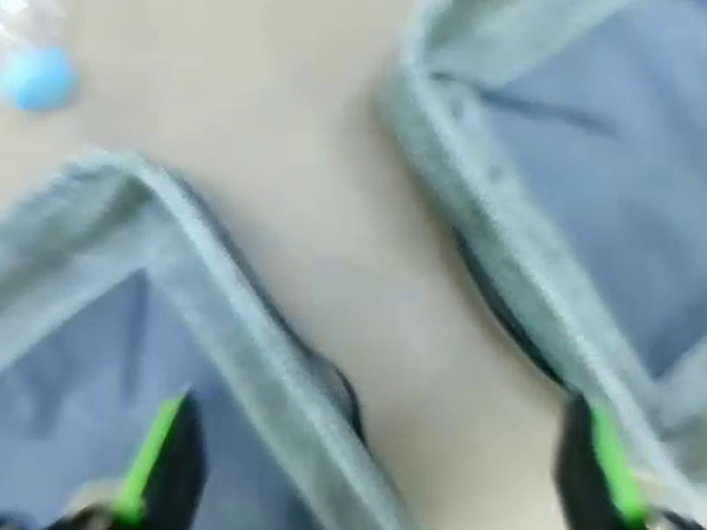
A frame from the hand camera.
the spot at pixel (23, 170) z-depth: 278 mm
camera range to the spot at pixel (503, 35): 268 mm
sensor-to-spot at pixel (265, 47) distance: 279 mm
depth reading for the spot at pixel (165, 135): 278 mm
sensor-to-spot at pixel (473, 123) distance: 269 mm
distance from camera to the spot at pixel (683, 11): 276 mm
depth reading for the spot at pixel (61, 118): 278 mm
